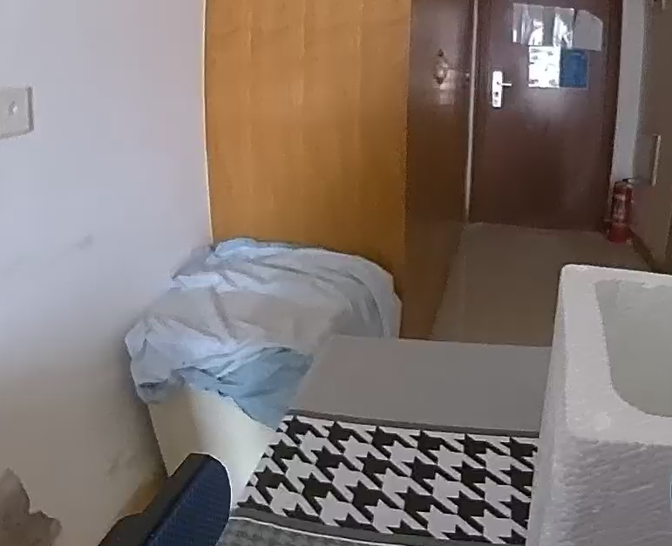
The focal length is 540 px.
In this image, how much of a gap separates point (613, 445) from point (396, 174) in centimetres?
129.2

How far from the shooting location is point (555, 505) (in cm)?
16.0

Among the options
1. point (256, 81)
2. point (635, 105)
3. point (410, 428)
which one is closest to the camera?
point (410, 428)

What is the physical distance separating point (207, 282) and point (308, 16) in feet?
2.444

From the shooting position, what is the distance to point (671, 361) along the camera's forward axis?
26.9 centimetres

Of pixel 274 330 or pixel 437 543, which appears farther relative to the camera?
pixel 274 330

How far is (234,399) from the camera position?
1116 mm

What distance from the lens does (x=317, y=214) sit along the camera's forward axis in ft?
4.911

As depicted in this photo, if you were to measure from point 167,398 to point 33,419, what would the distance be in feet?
1.085

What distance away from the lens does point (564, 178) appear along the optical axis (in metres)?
3.563

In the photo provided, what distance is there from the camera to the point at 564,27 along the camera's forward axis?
3.227 metres

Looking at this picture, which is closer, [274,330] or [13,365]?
[13,365]

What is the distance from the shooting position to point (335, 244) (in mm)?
1513

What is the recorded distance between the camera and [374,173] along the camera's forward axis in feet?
4.620

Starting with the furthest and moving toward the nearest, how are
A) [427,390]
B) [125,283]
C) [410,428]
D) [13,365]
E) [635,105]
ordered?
[635,105] > [125,283] > [13,365] > [427,390] > [410,428]

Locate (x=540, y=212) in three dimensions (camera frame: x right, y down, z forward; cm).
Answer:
(147.6, -45.4, 368.9)

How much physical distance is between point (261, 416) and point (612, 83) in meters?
3.394

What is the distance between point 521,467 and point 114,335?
105.9 cm

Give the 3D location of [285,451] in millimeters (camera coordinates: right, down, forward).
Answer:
(-43, 137, 402)

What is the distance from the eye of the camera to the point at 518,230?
3654mm

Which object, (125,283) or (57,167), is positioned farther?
(125,283)

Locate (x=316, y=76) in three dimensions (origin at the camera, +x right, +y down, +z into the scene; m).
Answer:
(-0.067, -0.520, 1.367)

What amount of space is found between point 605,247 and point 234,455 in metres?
2.962
